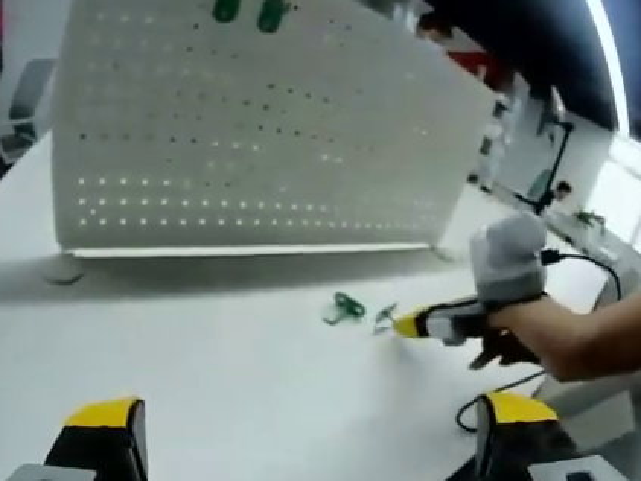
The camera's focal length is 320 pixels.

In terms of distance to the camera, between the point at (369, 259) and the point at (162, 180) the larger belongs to the point at (369, 259).
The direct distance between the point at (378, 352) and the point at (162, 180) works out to 31.9 centimetres.
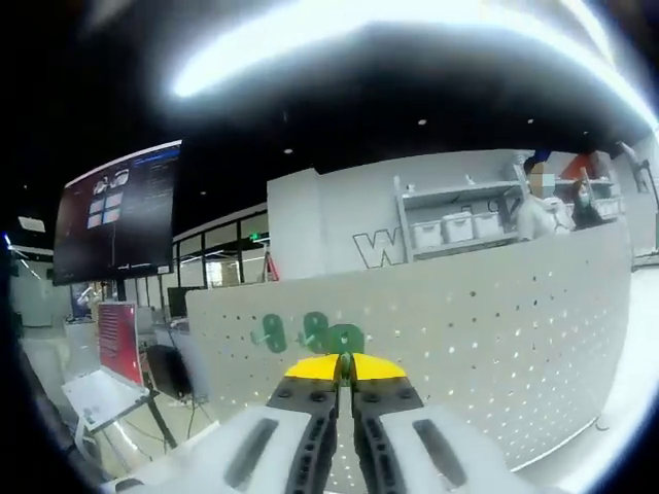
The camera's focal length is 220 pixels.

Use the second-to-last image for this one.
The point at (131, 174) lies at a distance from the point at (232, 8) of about 21.6 centimetres.
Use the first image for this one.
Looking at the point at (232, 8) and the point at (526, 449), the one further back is the point at (232, 8).
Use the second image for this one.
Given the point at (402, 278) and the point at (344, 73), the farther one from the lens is the point at (344, 73).
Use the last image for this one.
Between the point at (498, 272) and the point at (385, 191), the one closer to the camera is the point at (498, 272).
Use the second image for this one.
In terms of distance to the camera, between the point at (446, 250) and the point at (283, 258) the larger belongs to the point at (283, 258).
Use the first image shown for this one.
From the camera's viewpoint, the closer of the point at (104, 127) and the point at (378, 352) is the point at (104, 127).
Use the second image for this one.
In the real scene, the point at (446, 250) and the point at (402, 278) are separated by 197.8 centimetres, point to point.
